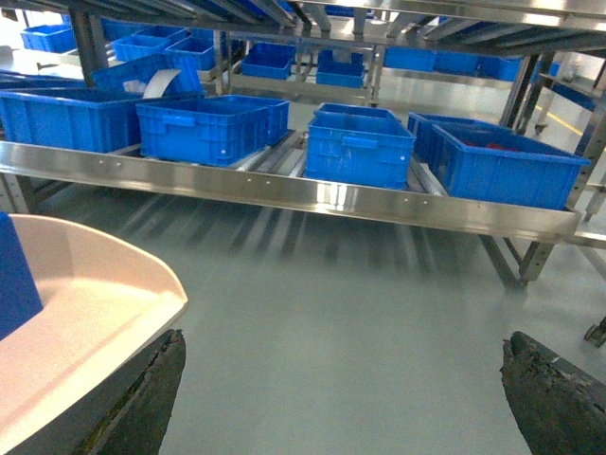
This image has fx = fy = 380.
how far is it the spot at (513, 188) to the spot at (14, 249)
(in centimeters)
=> Just about 106.5 cm.
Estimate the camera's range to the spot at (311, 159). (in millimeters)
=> It's roughly 1145 mm from the lens.
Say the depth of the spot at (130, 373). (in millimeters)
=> The spot at (130, 373) sits about 82 mm away.
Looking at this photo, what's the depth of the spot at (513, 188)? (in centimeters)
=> Roughly 100.6 cm from the viewpoint.
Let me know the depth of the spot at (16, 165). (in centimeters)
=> Its depth is about 119.3 cm.
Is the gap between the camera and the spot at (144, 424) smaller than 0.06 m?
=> No
